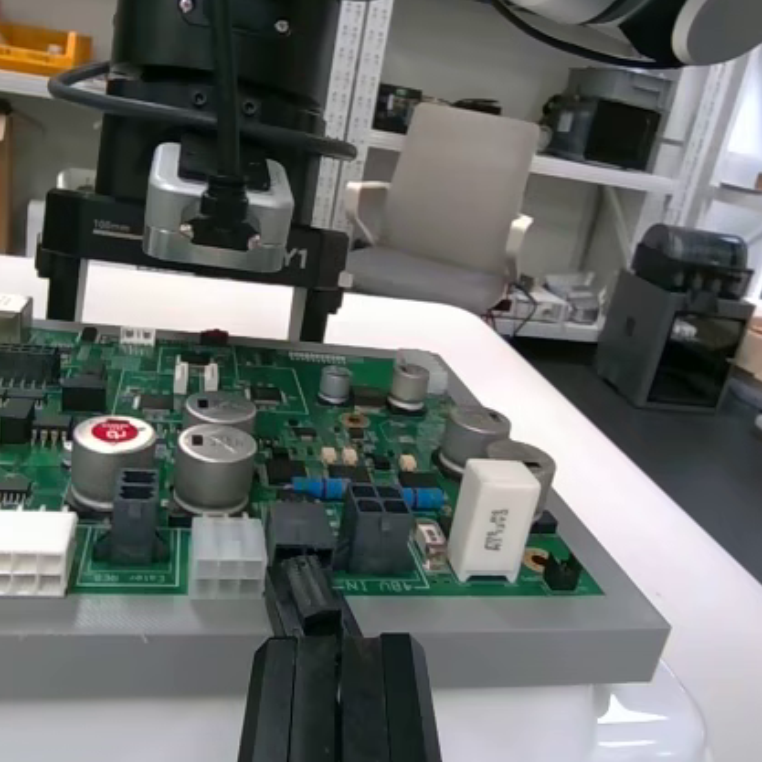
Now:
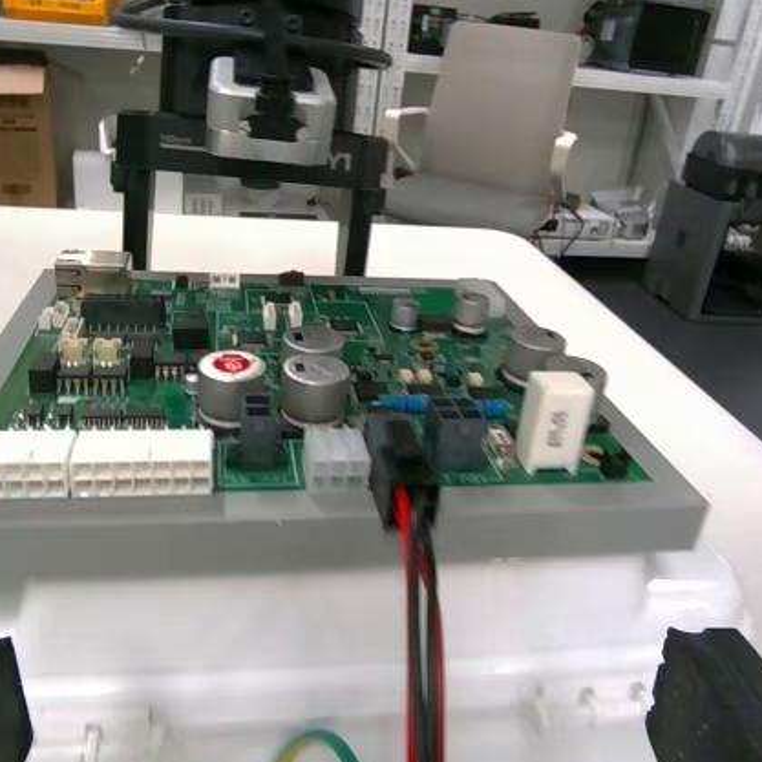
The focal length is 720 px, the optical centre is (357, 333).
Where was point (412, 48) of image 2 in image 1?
[376, 124]
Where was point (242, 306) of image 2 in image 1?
[153, 365]
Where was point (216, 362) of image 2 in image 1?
[96, 429]
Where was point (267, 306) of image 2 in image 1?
[181, 366]
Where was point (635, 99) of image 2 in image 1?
[588, 189]
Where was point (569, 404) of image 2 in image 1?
[510, 500]
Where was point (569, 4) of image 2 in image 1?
[529, 95]
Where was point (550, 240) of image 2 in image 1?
[503, 319]
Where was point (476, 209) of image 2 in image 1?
[431, 284]
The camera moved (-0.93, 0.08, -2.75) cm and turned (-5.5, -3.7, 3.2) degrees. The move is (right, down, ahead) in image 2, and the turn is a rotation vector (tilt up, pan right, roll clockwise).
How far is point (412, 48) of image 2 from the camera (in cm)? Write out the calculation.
In image 1: (376, 124)
Lens distortion: small
With the camera's turn undone = (376, 124) rotated by (5.5, 3.7, -3.2) degrees = (410, 44)
Shift in y = 44 - 48 = -4 px, too small to triangulate
Estimated depth ~ 257.7 cm
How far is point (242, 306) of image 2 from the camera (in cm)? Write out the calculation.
In image 1: (153, 365)
Lens distortion: small
With the camera's turn undone = (153, 365) rotated by (5.5, 3.7, -3.2) degrees = (203, 306)
Shift in x = 203 - 242 = -39 px
Pixels from centre = 203 - 357 = -154 px
Depth = (focal length * move right - pixels from centre * move ahead) / shift = (720 * (-0.93) - (-154) * (-2.75)) / (-39) = (-669.6 - 423.5) / (-39) = -1093.1 / (-39) = 28.0 cm
